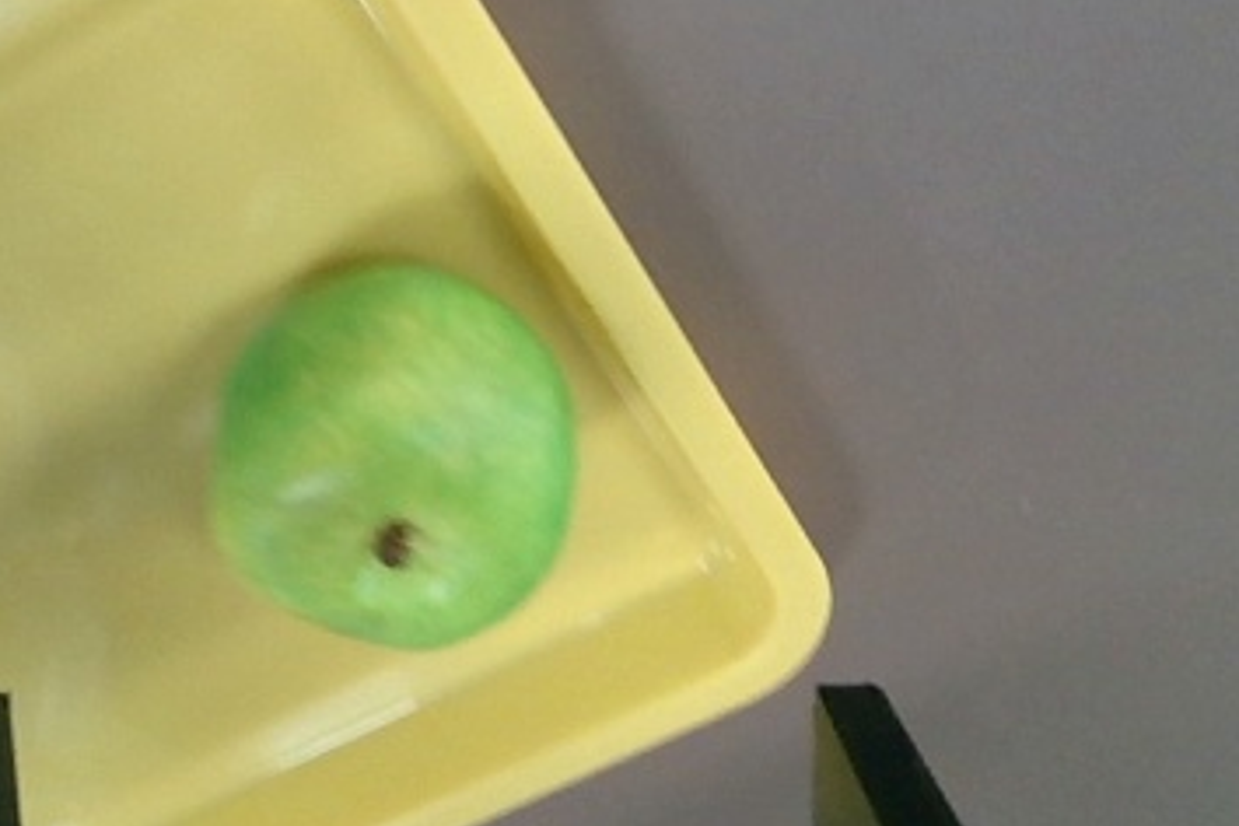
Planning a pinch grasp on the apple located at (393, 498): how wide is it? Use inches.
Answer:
2.9in
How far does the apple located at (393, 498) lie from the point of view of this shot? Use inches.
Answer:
10.6in
